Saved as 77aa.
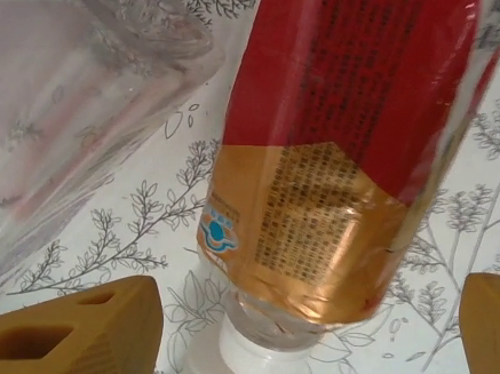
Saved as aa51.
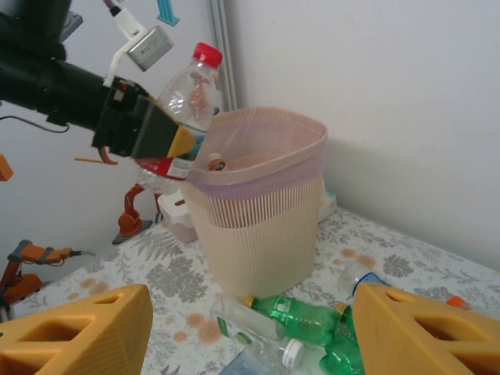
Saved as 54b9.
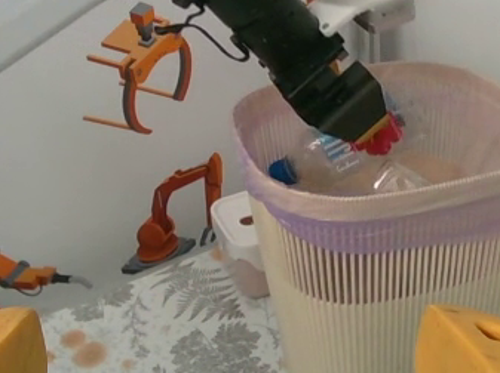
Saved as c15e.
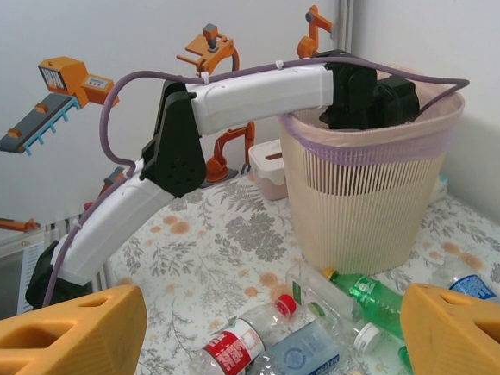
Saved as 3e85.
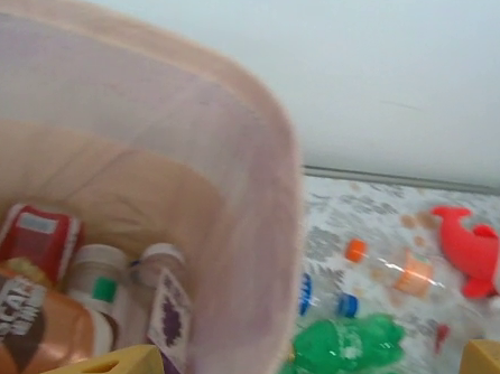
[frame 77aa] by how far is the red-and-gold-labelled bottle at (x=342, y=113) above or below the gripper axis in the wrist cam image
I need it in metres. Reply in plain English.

For the arm to point straight at the red-and-gold-labelled bottle at (x=342, y=113), its up/down shift in the gripper's own frame is 0.035 meters up.

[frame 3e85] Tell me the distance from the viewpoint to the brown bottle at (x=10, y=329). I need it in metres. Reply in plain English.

As far as I can tell, the brown bottle at (x=10, y=329) is 0.235 meters from the camera.

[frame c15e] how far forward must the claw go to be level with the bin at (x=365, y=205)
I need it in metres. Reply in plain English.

The axial distance from the jaws to the bin at (x=365, y=205) is 0.348 meters.

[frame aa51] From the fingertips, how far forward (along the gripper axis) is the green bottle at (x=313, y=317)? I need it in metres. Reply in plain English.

Counting only the direction the gripper points, the green bottle at (x=313, y=317) is ahead of the jaw tips by 0.279 meters.

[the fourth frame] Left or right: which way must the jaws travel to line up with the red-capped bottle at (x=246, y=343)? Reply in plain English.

Relative to the end effector, the red-capped bottle at (x=246, y=343) falls on the left.

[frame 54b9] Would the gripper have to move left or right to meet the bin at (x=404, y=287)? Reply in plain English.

Relative to my fingers, the bin at (x=404, y=287) is on my right.

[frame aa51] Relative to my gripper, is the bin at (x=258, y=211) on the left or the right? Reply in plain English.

To center on the bin at (x=258, y=211), the arm must translate right.

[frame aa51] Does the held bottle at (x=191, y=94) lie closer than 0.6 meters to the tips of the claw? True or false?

true

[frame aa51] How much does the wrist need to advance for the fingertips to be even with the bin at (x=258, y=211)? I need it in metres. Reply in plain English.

The forward distance from the fingertips along the gripper's pointing direction to the bin at (x=258, y=211) is 0.326 meters.

